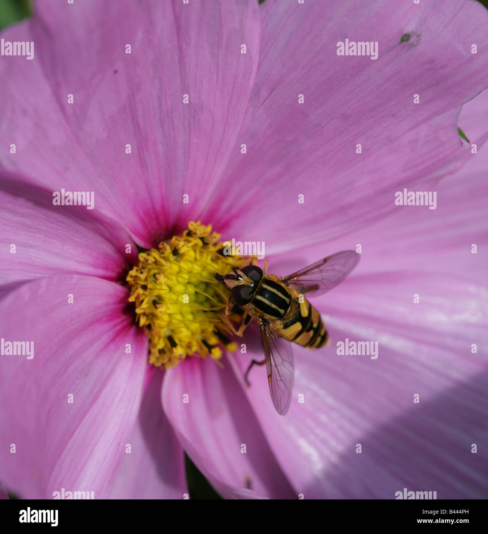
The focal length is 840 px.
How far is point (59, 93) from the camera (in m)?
0.063
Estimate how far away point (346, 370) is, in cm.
8.5
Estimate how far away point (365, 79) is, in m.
0.072
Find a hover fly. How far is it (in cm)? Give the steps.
Position in the image: (283, 313)
Edges: (248, 383), (327, 257)
Size in the image = √((327 - 248)² + (383 - 257)²) = 149 px
True size ≈ 1.4 cm
Distance from the camera = focal length · true size / size in the image = 840 · 1.4 / 149 = 7.9 cm
